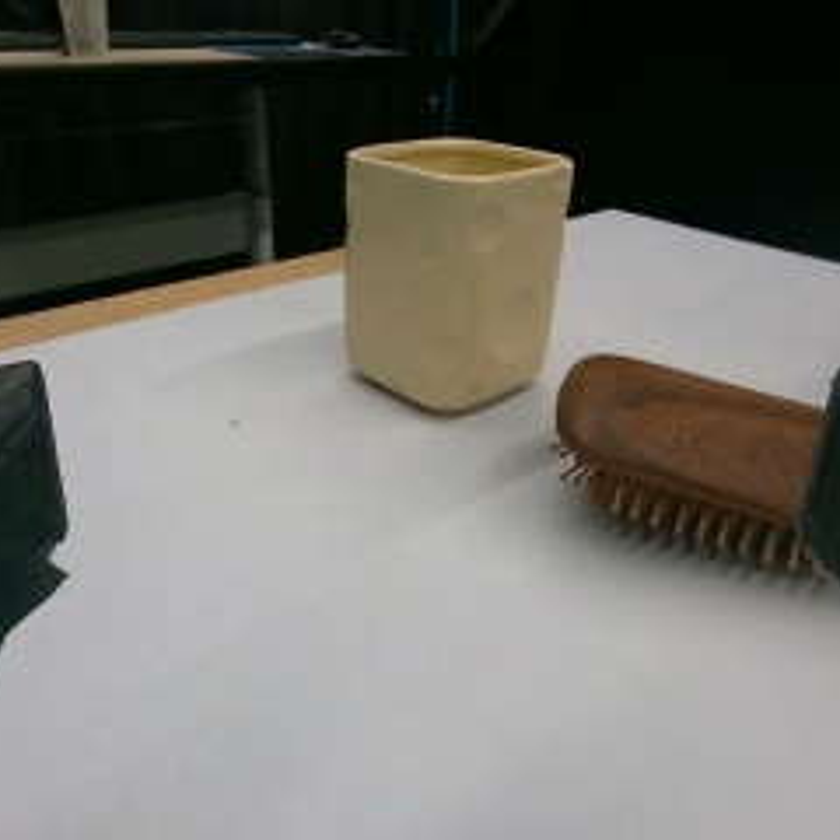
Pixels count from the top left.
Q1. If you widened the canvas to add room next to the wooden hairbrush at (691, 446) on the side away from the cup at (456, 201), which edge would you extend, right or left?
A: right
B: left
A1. A

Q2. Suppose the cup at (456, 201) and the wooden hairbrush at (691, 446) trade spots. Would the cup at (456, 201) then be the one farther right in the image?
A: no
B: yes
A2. B

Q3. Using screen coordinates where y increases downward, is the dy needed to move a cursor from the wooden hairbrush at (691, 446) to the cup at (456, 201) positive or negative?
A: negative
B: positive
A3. A

